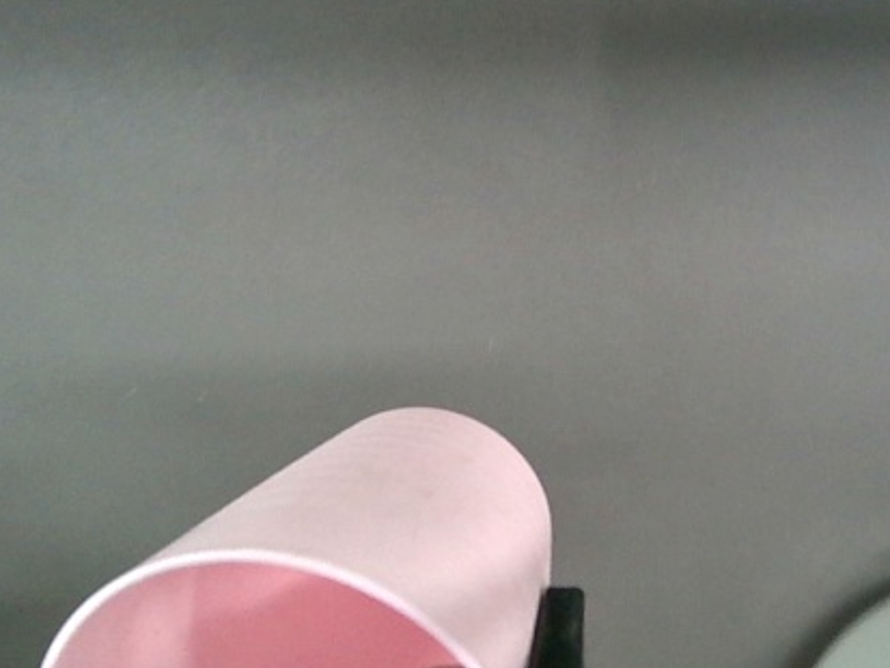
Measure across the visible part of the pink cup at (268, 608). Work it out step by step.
Real size ≈ 7.0 cm
Endpoints: (79, 607), (535, 610)
Size in pixels = √((535 − 79)² + (610 − 607)²) = 456 px
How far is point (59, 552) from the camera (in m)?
0.498
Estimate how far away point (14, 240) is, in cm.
46.4
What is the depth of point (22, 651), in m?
0.512
